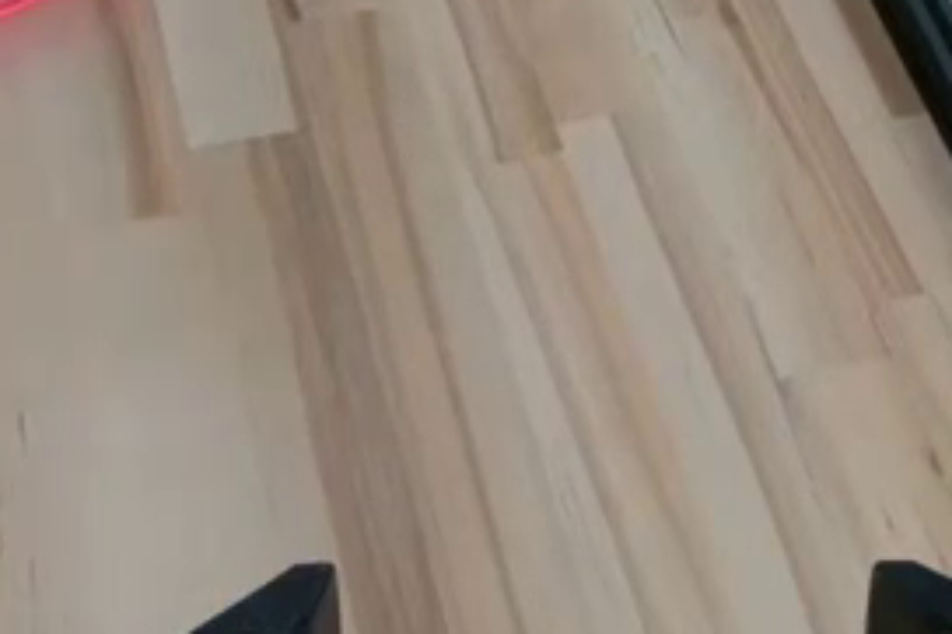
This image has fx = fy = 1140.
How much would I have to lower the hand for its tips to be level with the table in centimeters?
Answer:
25.4
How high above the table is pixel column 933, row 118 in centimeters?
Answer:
0.0
